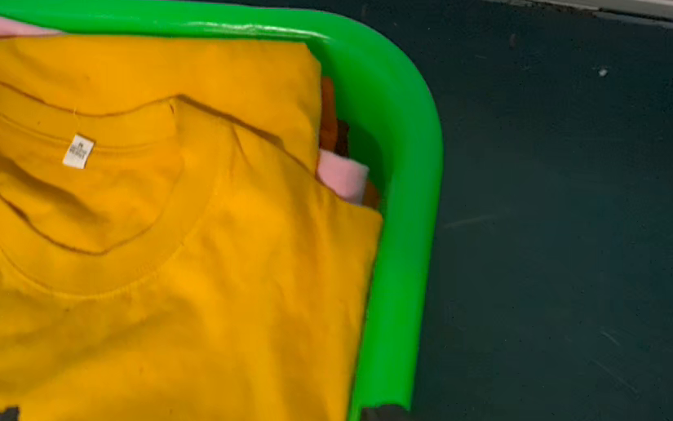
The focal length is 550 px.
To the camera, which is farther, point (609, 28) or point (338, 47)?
point (609, 28)

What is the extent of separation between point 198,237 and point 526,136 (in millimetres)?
188

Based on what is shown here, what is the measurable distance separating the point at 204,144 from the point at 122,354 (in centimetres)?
9.8

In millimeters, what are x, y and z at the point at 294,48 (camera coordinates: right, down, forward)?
(-21, -73, 264)

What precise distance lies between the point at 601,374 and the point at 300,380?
143mm

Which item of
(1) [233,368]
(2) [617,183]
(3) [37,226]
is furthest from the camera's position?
(2) [617,183]

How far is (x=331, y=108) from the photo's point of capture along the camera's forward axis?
278mm

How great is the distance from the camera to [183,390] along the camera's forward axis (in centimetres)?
22.8

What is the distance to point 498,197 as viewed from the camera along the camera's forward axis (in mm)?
325

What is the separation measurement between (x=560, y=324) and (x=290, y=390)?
0.465 feet

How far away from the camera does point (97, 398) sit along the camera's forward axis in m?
0.227

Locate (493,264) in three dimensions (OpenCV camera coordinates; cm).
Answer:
(7.3, 2.3, 31.4)

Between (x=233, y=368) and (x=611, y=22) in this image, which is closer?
(x=233, y=368)

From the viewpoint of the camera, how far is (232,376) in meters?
0.229

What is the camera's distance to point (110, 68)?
26.8 cm

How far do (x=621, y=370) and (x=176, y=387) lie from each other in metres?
0.195

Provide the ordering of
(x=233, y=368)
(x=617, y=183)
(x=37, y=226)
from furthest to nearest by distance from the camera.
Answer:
(x=617, y=183)
(x=37, y=226)
(x=233, y=368)

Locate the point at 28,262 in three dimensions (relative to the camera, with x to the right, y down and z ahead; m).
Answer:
(-0.158, 0.027, 0.257)

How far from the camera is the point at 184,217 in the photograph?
0.841ft

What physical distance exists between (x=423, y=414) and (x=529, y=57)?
0.194 meters

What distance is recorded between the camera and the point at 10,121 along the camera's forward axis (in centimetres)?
27.1

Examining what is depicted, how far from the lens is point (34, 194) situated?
264 millimetres

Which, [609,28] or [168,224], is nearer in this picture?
[168,224]
